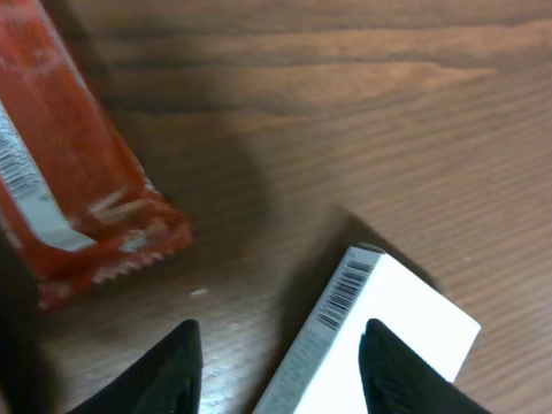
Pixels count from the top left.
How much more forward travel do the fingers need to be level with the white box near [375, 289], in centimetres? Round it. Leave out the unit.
3
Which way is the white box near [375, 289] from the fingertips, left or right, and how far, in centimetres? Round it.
3 right
